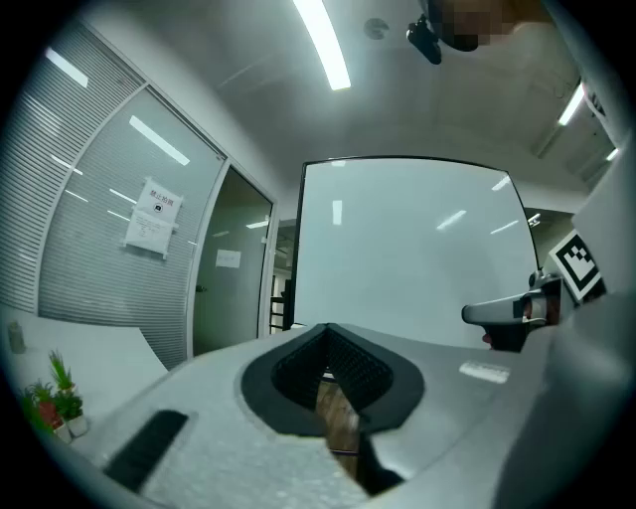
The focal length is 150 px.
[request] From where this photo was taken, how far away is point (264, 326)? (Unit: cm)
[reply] ~171.7 cm
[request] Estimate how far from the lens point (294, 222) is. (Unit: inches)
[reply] ~85.7 in
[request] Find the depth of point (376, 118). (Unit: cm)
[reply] ~140.2 cm
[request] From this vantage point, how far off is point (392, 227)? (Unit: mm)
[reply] ~510 mm
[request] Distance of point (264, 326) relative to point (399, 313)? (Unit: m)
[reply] ~1.755 m
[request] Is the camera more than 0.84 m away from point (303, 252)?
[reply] No
